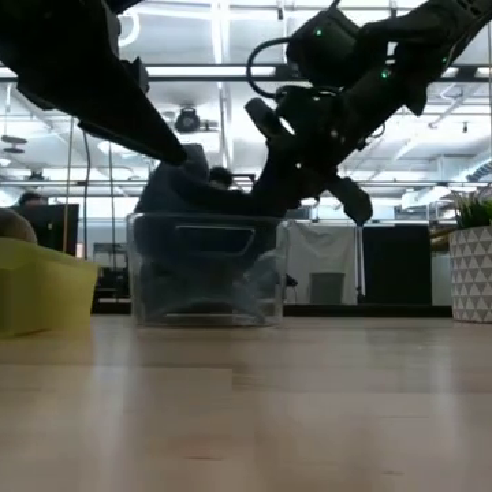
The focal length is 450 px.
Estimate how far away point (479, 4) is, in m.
0.435
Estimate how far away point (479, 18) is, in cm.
42.8
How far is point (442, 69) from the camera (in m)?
0.467
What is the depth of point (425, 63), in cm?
44.4
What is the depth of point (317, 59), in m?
0.471
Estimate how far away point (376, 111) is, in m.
0.450
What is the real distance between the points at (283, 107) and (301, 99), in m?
0.019
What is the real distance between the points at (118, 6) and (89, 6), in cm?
8.3
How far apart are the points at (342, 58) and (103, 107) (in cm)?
31.4
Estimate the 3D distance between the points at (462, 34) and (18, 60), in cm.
39.6
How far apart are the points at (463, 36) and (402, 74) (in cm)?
6.6
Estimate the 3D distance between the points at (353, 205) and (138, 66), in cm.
22.8
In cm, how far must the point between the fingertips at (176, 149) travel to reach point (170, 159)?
1.9
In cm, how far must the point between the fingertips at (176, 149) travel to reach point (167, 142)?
2.1
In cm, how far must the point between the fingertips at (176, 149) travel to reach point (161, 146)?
2.2
